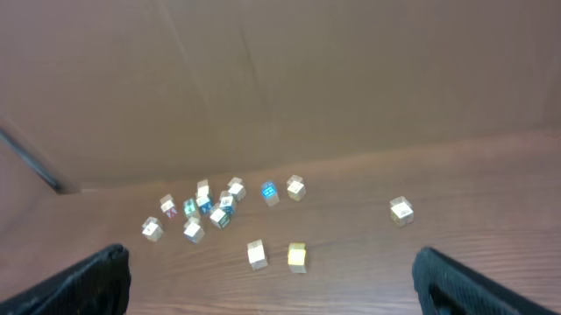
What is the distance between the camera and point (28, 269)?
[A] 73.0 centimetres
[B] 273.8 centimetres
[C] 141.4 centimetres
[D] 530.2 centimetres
A
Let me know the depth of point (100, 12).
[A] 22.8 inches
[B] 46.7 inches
A
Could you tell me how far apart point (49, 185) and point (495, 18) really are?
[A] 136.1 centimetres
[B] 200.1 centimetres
A
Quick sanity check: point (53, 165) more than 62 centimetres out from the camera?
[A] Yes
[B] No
A
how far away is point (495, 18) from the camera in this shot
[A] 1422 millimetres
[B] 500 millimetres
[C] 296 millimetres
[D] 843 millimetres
B
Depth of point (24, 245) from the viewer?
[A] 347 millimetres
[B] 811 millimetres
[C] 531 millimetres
B
